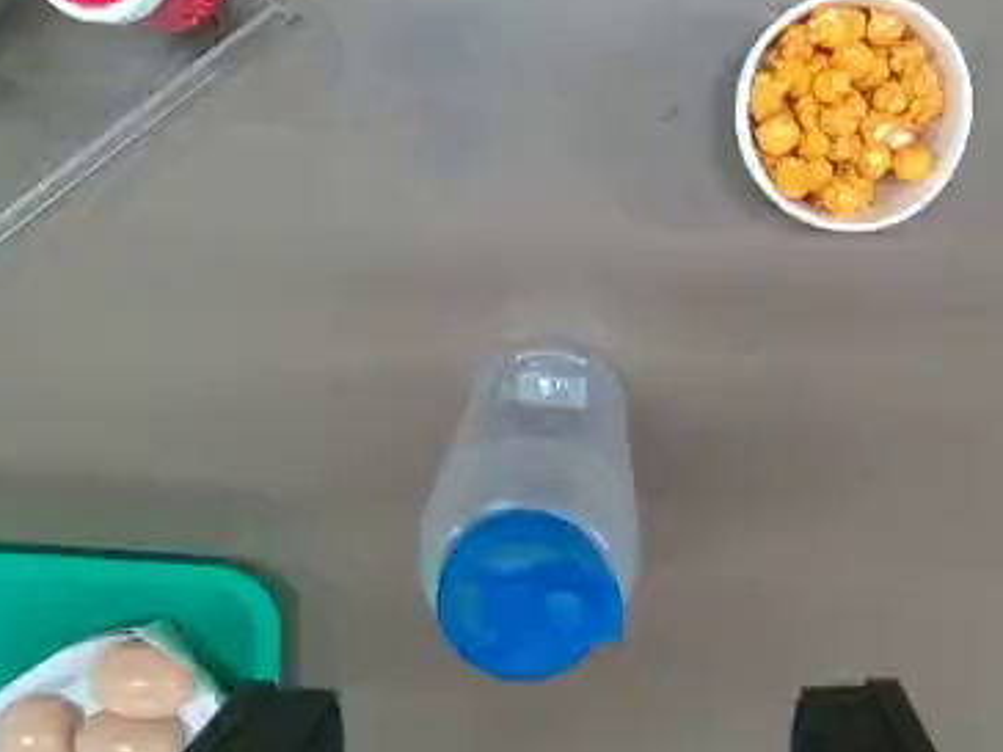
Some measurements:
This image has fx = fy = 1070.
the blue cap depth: 36.9cm
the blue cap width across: 6.2cm
